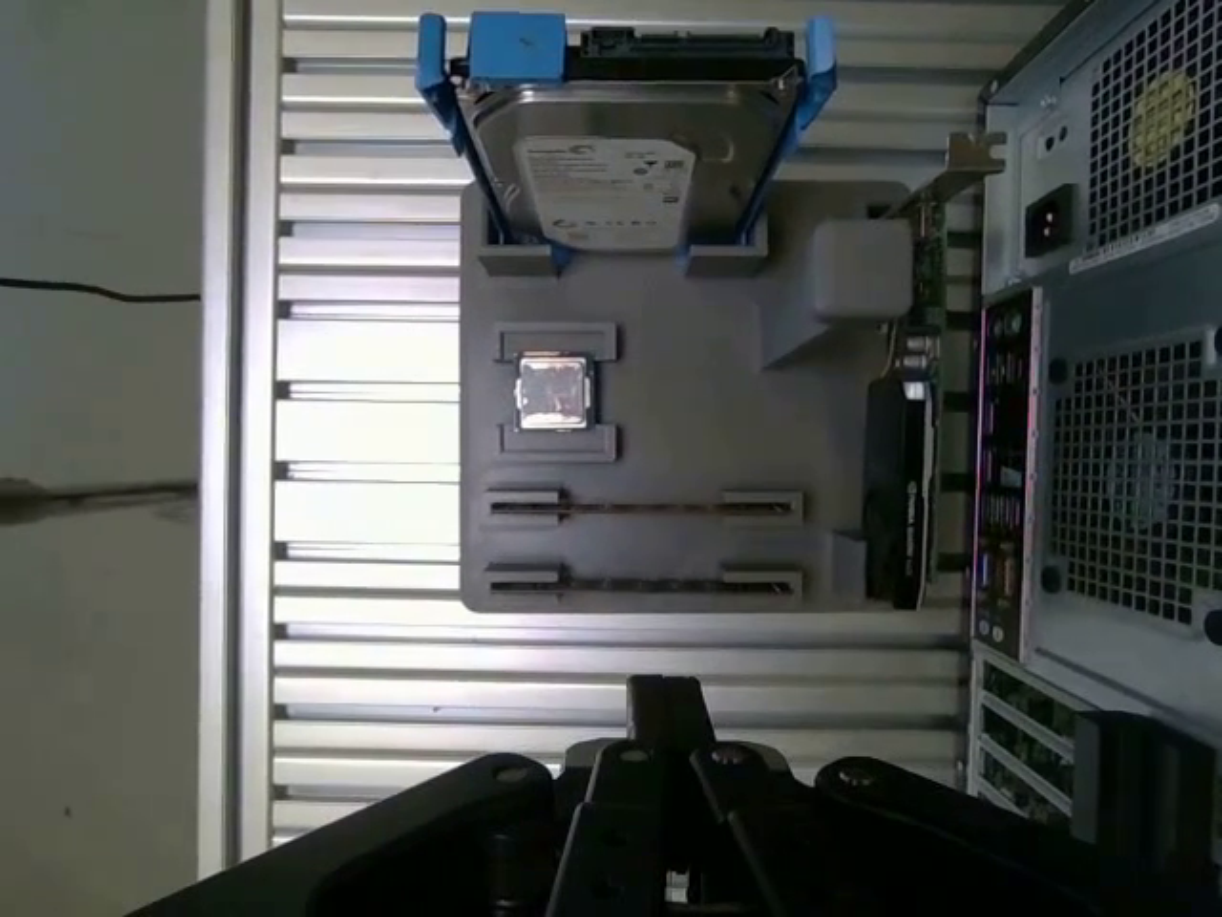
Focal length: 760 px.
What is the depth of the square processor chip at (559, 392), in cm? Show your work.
Actual size: about 3.6 cm
Edge pixels: (514, 392), (592, 392)
Apparent size = 592 - 514 = 78 px
Distance from the camera = focal length * actual size / apparent size = 760 * 3.6 / 78 = 35.1 cm
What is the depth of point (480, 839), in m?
0.098
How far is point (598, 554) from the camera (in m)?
0.357
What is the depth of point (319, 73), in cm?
36.5
